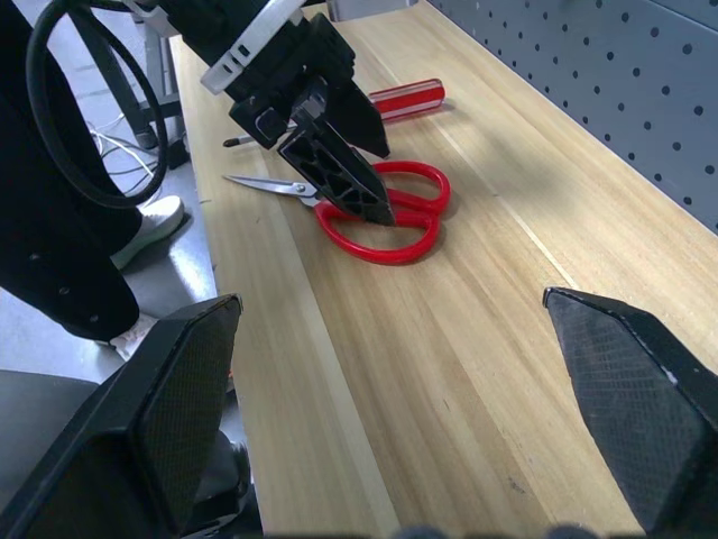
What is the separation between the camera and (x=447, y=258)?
264mm

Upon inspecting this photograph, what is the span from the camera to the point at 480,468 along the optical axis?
195mm

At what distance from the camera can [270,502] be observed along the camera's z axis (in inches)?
7.51

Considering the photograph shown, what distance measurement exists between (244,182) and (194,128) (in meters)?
0.098

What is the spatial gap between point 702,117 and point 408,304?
0.196 metres

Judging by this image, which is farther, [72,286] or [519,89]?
[72,286]

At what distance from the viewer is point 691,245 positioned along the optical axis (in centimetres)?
26.2

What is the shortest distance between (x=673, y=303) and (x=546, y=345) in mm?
77

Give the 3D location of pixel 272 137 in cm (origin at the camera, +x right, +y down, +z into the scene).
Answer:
(-4.5, -7.3, 24.3)

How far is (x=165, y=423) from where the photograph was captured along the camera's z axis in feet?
0.216

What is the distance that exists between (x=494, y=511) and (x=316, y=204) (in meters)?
0.202

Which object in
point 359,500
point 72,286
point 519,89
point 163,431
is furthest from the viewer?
point 72,286

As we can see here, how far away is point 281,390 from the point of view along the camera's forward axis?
0.222 m

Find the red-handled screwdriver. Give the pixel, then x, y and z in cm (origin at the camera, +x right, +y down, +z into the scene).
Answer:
[397, 99], at (3.4, -13.5, 34.8)

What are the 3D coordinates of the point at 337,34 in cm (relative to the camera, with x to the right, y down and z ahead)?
(-0.9, -12.7, 23.6)

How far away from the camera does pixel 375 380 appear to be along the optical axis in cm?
22.3

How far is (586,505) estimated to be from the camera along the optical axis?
0.183 meters

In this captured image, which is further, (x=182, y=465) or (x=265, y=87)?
(x=265, y=87)
